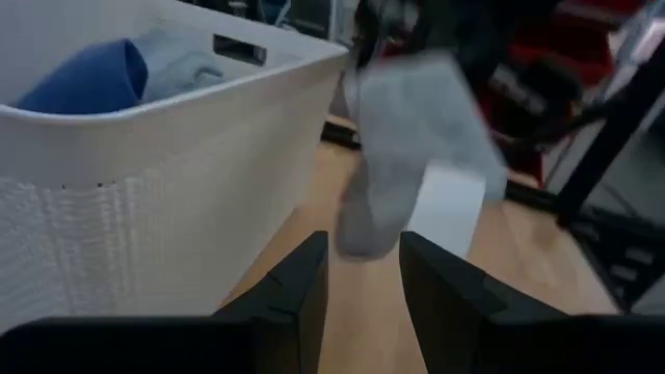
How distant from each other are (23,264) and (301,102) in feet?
0.683

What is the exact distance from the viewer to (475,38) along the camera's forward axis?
241 mm

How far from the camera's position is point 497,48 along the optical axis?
24.3cm

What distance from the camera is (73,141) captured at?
108mm

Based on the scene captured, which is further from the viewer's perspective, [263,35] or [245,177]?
[263,35]

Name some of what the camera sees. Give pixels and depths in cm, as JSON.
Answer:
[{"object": "bin", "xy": [124, 187], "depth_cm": 12.8}]

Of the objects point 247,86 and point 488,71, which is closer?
point 247,86

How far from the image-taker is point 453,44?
0.797ft

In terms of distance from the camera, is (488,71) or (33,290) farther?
(488,71)

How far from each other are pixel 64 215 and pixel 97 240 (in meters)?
0.014

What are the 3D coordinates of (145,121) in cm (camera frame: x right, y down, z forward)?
(-7.1, -2.6, 12.5)

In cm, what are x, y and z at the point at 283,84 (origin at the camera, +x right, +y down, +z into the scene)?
(-3.5, -7.2, 23.0)

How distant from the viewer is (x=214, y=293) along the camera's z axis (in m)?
0.261

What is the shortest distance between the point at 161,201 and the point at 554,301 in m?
0.452

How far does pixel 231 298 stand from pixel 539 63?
0.318 metres

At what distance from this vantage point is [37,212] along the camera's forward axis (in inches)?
4.82

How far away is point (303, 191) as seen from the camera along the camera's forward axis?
0.471 meters

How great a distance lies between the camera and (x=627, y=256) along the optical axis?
2.199 ft
